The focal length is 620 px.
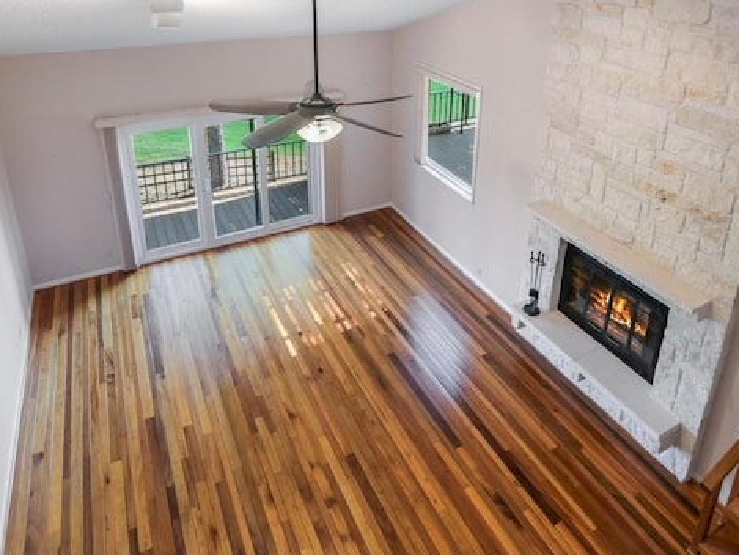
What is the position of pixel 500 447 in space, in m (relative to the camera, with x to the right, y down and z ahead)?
(0.97, 1.26, 4.57)

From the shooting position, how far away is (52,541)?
386 centimetres

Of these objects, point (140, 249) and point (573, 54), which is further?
point (140, 249)

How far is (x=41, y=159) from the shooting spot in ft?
19.9

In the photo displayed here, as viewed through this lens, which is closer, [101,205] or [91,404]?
[91,404]

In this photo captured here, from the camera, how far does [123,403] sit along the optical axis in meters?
4.99

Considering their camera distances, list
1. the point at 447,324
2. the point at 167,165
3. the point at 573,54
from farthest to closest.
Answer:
the point at 167,165
the point at 447,324
the point at 573,54

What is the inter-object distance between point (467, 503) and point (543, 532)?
504 millimetres

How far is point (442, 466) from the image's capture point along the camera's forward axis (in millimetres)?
4412

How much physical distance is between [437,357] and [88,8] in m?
3.72

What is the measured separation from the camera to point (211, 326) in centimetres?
594

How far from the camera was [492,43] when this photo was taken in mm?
5555

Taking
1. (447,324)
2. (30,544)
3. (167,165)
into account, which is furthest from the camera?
(167,165)

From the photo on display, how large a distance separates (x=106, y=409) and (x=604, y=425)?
3.92 meters

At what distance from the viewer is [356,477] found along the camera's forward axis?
4.32m

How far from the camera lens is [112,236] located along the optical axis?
6.71 metres

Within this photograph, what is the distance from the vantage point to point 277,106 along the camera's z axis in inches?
146

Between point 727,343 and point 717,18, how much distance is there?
1.90 metres

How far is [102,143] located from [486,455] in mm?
4728

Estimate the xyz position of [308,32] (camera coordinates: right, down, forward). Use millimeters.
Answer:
(-626, -2529, 6525)

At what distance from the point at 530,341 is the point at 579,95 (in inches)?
86.3

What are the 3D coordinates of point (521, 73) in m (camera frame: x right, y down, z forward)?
(1.27, -1.70, 5.26)
